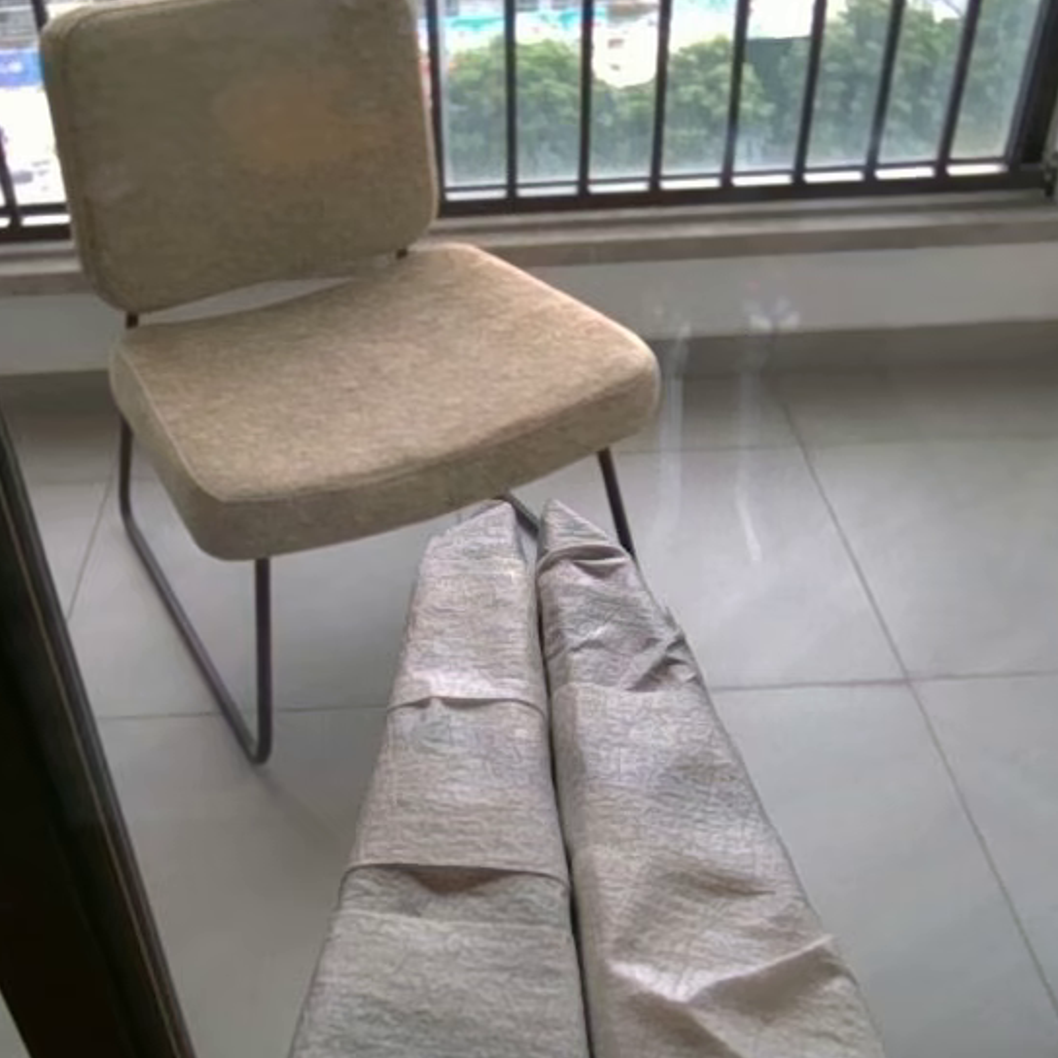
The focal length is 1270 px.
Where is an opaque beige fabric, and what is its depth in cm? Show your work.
Pixel: (345, 409)
Opposite edges: (152, 457), (626, 330)
Size in pixels = √((626 − 152)² + (457 − 330)²) = 491 px
Real size ≈ 61.8 cm
Depth = focal length × real size / size in pixels = 1270 × 61.8 / 491 = 159.8 cm
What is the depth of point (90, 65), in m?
1.580
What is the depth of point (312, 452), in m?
1.468
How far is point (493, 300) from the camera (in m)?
1.740
